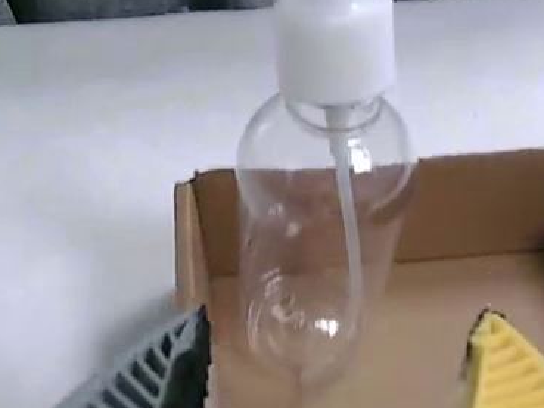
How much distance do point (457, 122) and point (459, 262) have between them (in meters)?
0.082

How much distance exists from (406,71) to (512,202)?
0.119 m

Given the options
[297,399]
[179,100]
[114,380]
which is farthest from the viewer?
[179,100]

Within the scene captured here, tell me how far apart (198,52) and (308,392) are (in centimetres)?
18.7

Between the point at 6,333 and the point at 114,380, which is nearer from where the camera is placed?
the point at 114,380

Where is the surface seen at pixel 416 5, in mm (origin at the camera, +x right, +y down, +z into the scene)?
(83, -114, 386)

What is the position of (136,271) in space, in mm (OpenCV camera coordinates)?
(-53, 26, 258)

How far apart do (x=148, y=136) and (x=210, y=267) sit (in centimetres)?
8.1

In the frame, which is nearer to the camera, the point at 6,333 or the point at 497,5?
the point at 6,333

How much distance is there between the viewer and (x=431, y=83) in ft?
1.106

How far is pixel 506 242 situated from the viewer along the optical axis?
0.264 m

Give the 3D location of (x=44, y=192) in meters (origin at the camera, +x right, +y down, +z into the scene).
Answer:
(-0.097, -0.005, 0.281)

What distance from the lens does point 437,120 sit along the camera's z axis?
1.049 ft

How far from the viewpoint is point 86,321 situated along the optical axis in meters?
0.244

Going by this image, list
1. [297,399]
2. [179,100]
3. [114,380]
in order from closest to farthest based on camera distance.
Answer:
[114,380] < [297,399] < [179,100]

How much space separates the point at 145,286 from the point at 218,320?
0.031 metres

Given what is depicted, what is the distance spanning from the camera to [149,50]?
34.0 cm

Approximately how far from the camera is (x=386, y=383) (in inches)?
9.20

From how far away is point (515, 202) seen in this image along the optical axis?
250mm

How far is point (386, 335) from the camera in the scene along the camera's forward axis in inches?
9.67

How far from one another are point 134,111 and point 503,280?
0.587 ft

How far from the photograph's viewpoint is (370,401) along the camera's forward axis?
23.0 centimetres
